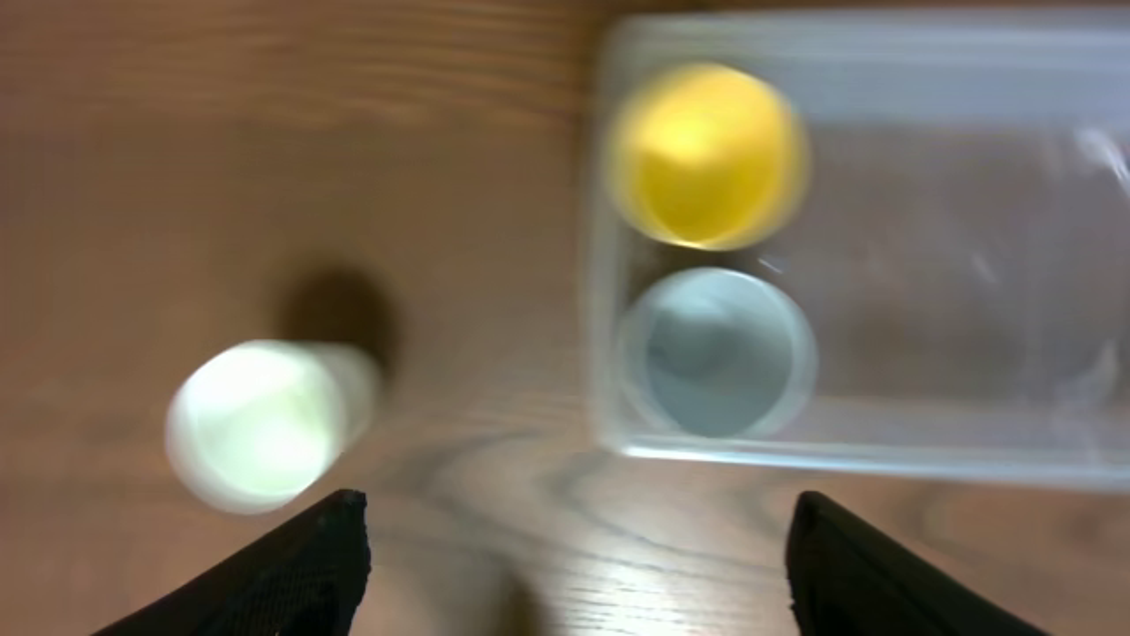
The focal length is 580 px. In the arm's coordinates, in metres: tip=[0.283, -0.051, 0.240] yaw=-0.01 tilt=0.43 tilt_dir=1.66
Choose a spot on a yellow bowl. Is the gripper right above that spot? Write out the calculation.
Yellow bowl: pixel (708, 151)
Spot straight below the gripper: (586, 363)
Gap right in the picture: about 0.061 m
Gap up in the picture: about 0.114 m
Picture right, in the arm's axes = (cos(yaw), sin(yaw)) = (cos(-0.01), sin(-0.01)) = (1.000, -0.010)
Picture up, in the arm's axes = (-sin(yaw), cos(yaw)) = (0.010, 1.000)
Move = gap right * picture right + gap up * picture up = 0.061 * (1.000, -0.010) + 0.114 * (0.010, 1.000) = (0.062, 0.113) m
New position = tip + move = (0.283, -0.051) + (0.062, 0.113) = (0.345, 0.062) m
Distance to move = sqrt(0.062^2 + 0.113^2) = 0.129 m
Lined up (within 0.02 m)? 0.129 >= 0.02, so no
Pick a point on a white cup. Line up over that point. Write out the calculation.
White cup: pixel (715, 334)
Spot straight below the gripper: (586, 363)
Gap right in the picture: about 0.076 m
Gap up in the picture: about 0.019 m
Picture right, in the arm's axes = (cos(yaw), sin(yaw)) = (cos(-0.01), sin(-0.01)) = (1.000, -0.010)
Picture up, in the arm's axes = (-sin(yaw), cos(yaw)) = (0.010, 1.000)
Move = gap right * picture right + gap up * picture up = 0.076 * (1.000, -0.010) + 0.019 * (0.010, 1.000) = (0.076, 0.018) m
New position = tip + move = (0.283, -0.051) + (0.076, 0.018) = (0.359, -0.033) m
Distance to move = sqrt(0.076^2 + 0.018^2) = 0.078 m
Lined up already (within 0.02 m)? 0.078 >= 0.02, so no
